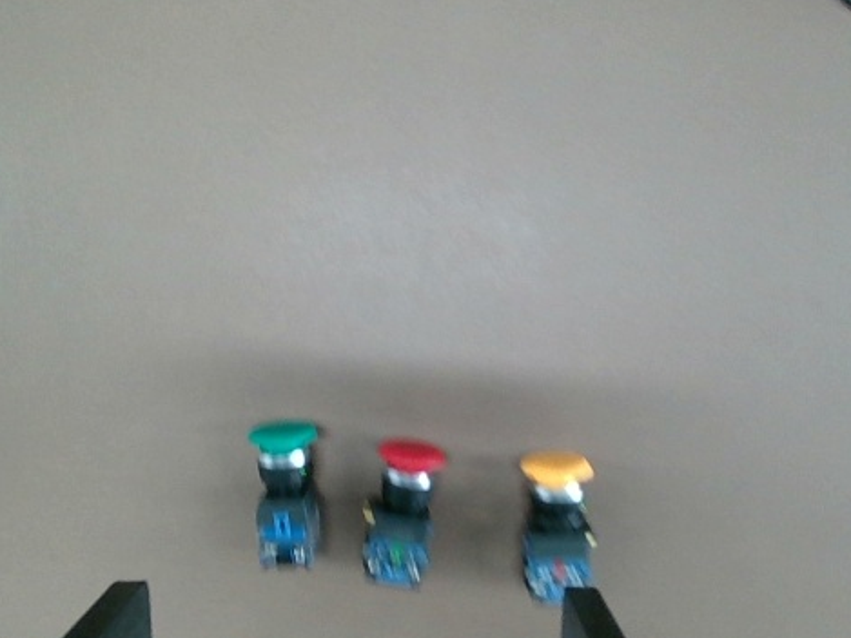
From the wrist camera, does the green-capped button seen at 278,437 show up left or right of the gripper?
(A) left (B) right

(A) left

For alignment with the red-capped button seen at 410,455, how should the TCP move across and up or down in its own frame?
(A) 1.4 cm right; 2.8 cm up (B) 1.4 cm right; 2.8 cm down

(B) 1.4 cm right; 2.8 cm down

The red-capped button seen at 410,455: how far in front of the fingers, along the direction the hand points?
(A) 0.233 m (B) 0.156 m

(A) 0.233 m

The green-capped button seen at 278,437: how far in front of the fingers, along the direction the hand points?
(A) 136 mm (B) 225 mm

(B) 225 mm

